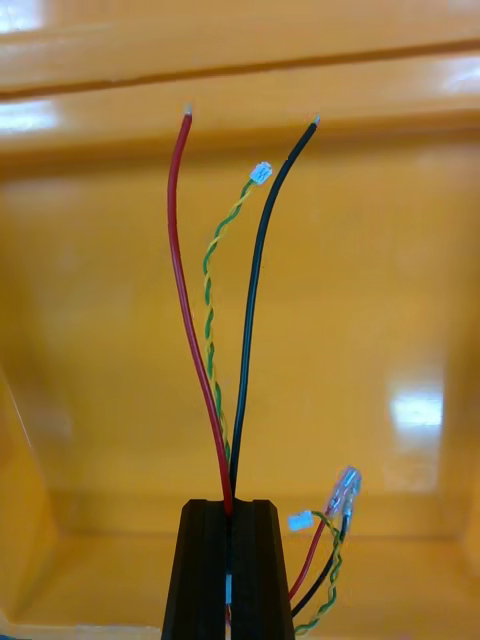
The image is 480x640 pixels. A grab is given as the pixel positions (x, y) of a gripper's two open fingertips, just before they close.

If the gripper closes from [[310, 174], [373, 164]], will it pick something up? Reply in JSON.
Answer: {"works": false, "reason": "misses"}

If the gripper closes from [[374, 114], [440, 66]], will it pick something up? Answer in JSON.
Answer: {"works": false, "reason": "misses"}

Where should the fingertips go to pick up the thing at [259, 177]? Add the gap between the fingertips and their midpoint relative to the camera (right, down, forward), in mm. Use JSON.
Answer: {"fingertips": [[279, 118], [308, 184]], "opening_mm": 32, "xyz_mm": [29, -77, 181]}

